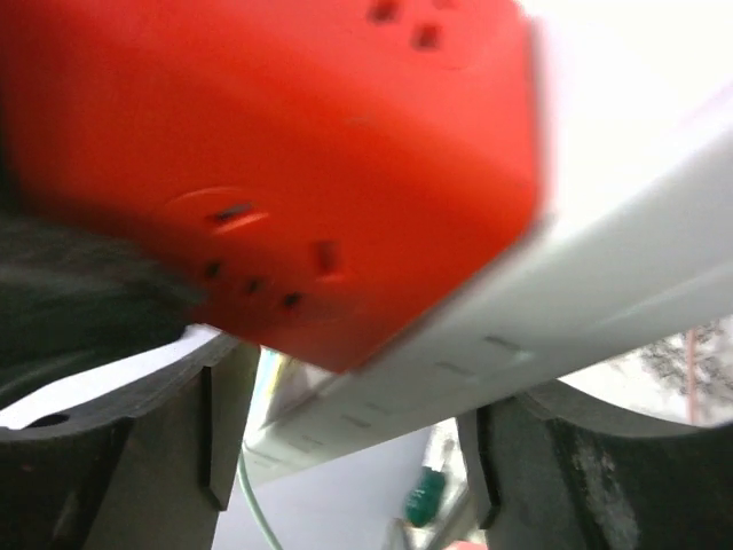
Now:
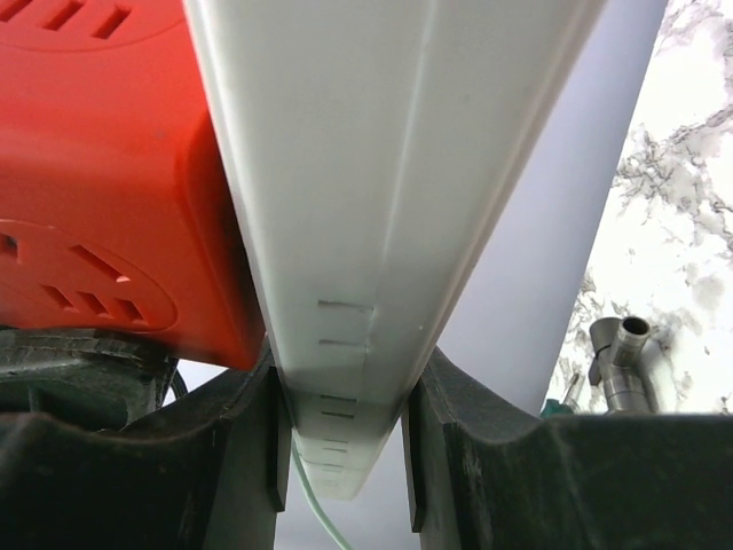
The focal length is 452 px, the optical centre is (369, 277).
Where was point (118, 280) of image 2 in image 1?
moved
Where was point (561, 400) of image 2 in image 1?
[439, 471]
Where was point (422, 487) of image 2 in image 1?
on the gripper
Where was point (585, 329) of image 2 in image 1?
hidden
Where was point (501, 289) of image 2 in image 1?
hidden
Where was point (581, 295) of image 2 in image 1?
hidden
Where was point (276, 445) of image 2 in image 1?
on the gripper
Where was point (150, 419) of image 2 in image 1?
on the gripper
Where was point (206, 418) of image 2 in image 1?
on the gripper
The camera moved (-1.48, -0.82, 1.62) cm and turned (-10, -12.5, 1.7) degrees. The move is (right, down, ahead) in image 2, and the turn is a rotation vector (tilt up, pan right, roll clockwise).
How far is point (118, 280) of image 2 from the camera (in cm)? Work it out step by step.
Match in image 1: it moved, so can't triangulate
Depth by eye ~ 6.7 cm
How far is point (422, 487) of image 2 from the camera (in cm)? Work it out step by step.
Match in image 1: it moves with the camera, so can't triangulate
Depth by eye ~ 9.2 cm
